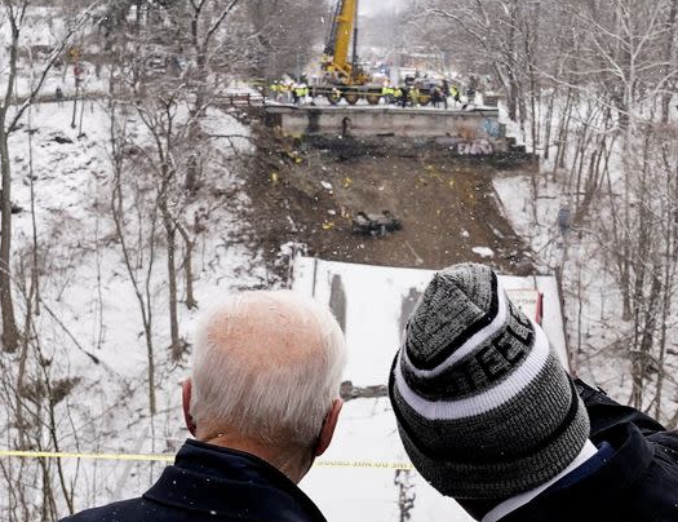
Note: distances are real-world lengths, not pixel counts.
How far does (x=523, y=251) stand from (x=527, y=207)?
2.57 meters

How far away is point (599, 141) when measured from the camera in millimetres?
23770

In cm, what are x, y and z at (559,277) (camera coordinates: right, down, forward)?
(556, 40, 1987)

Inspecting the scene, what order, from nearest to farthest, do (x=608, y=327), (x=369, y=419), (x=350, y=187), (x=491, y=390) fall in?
(x=491, y=390), (x=369, y=419), (x=608, y=327), (x=350, y=187)

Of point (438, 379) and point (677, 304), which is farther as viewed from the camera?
point (677, 304)

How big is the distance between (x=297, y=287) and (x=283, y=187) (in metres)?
6.10

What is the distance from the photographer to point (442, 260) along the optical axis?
2157 cm

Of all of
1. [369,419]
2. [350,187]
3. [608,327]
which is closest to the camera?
[369,419]

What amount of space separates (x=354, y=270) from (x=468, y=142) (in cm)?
937

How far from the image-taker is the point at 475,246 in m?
22.4

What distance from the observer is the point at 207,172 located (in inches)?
925

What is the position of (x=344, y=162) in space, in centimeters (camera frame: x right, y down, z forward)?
(17, -318, 2536)

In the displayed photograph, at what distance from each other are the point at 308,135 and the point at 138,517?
81.3ft

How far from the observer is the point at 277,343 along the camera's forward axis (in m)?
1.73

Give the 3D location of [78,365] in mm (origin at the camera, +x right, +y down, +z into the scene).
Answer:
(-5904, 2344, 18172)

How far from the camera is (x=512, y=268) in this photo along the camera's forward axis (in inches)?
848

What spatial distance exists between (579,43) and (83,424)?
1959 centimetres

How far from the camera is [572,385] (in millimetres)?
1624

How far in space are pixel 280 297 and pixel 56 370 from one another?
57.2 feet

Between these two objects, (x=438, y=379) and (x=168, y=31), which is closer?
(x=438, y=379)

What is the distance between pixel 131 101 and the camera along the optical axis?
65.6 ft

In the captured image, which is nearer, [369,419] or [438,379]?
[438,379]

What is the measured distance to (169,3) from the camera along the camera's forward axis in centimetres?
2719
